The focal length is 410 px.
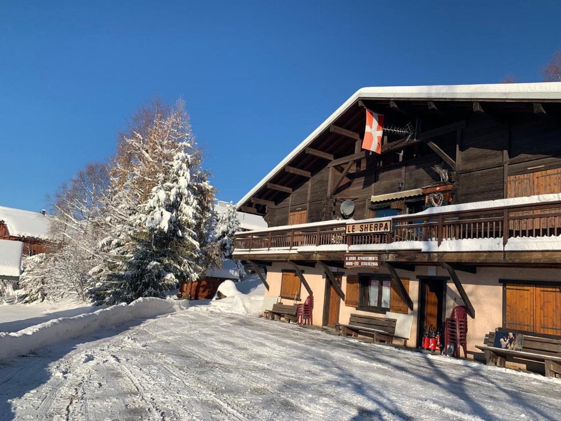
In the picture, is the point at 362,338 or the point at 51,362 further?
the point at 362,338

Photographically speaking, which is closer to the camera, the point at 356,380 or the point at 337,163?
the point at 356,380

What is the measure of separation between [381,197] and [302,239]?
366cm

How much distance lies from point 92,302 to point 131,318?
434 inches

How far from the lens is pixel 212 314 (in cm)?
1919

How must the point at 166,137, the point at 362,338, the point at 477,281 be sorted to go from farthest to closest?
the point at 166,137, the point at 362,338, the point at 477,281

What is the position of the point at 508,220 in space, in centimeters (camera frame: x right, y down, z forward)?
(540, 24, 980)

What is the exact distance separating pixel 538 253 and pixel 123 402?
28.6 ft

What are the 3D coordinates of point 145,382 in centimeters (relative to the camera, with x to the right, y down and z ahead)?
(-201, 255, 614)

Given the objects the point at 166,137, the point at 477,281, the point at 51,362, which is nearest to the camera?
the point at 51,362

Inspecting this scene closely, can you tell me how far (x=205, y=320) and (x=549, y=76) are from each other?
2948 cm

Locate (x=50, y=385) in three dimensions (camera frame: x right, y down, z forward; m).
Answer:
(-3.18, 2.41, 5.72)

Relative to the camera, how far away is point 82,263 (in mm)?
30188

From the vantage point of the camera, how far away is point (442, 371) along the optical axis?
9.10m

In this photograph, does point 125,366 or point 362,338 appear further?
point 362,338

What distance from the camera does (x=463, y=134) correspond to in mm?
13492

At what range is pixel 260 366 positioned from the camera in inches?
316

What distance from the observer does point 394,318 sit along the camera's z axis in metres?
14.0

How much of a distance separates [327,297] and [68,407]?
1368 cm

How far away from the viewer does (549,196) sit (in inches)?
371

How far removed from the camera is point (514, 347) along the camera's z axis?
10.2m

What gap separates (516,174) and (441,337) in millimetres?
5221

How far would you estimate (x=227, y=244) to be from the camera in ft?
121
